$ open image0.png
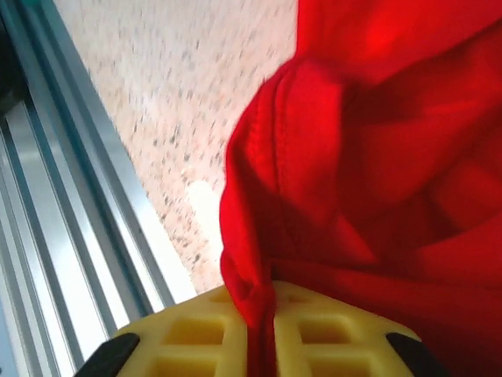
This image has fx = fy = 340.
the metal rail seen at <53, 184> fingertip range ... 0.210 metres.
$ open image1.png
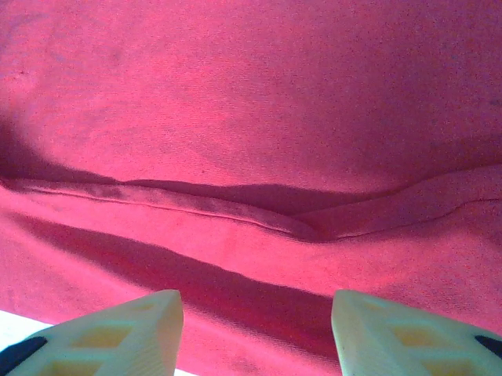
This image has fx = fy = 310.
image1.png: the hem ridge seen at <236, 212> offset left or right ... 0.010 metres left.
